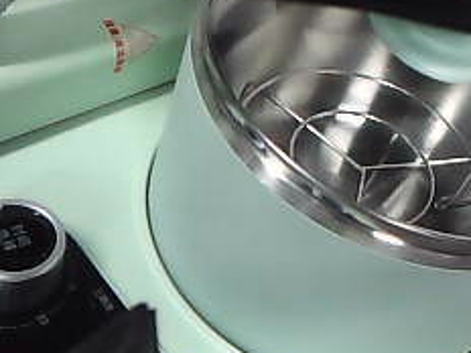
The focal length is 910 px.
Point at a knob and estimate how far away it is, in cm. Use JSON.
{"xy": [11, 248], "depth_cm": 29.5}
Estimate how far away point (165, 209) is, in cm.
32.7
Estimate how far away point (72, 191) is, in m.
0.341
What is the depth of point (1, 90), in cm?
32.5
